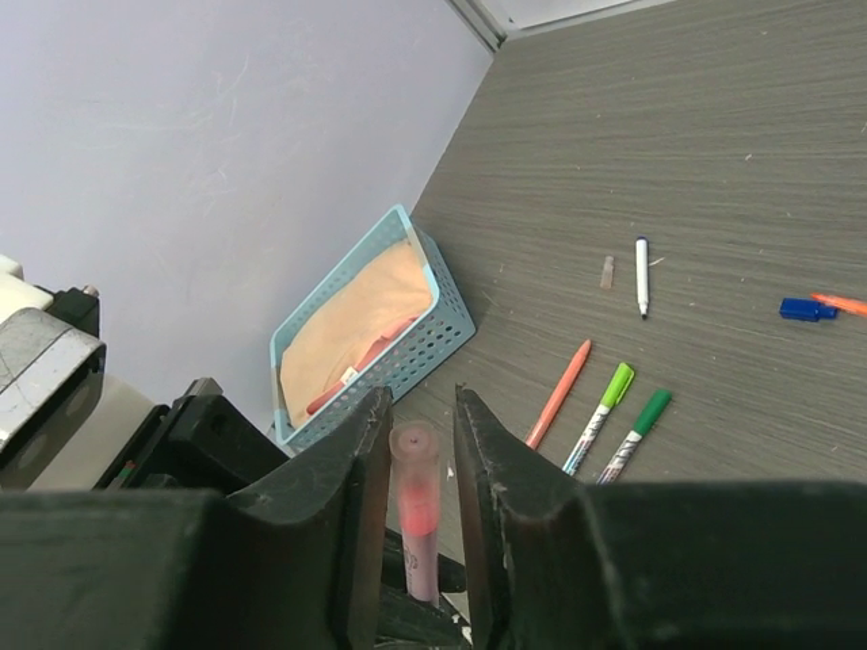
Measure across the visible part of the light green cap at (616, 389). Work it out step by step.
Real size ≈ 3.9 cm
Edge pixels: (608, 406), (628, 366)
Size in the image = √((628 − 608)² + (406 − 366)²) = 45 px
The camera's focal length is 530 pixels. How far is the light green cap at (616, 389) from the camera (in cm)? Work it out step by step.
Depth = focal length × real size ÷ size in the image = 530 × 3.9 ÷ 45 = 45.9 cm
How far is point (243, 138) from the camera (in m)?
0.72
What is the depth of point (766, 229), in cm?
43.5
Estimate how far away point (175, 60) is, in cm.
65.0
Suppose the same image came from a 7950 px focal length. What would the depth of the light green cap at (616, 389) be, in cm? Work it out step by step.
Depth = focal length × real size ÷ size in the image = 7950 × 3.9 ÷ 45 = 689.0 cm
